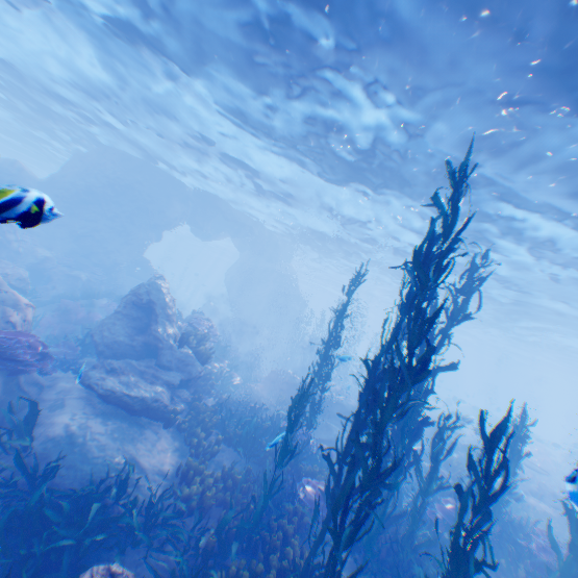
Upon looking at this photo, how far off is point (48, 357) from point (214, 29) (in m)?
11.1

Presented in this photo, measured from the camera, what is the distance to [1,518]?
6.24 m

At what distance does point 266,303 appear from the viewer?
120 feet

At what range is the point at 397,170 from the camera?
1448cm

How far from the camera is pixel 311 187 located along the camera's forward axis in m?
19.8

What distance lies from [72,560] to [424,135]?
1452 centimetres

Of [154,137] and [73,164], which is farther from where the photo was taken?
[73,164]

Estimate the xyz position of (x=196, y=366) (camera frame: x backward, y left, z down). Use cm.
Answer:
(-1240, 344, 283)

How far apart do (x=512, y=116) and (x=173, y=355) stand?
13185mm

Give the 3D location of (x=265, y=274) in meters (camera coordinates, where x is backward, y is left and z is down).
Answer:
(-36.51, 2.65, -1.68)

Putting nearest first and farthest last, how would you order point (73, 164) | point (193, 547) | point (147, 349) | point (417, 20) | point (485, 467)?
point (485, 467), point (193, 547), point (417, 20), point (147, 349), point (73, 164)

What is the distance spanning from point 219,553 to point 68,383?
6.33 meters

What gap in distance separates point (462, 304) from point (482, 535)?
5.25 meters

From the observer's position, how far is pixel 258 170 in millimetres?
20124

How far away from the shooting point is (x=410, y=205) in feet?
57.0

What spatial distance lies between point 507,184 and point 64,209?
2838 cm

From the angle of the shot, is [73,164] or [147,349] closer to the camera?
[147,349]

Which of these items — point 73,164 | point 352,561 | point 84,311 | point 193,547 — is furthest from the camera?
point 73,164

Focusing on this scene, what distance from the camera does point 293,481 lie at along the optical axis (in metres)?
9.46

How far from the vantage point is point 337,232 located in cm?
2687

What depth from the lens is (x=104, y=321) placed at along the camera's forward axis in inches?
522

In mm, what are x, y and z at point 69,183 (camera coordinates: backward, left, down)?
(-24516, 16582, -7977)

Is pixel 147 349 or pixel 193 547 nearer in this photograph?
pixel 193 547
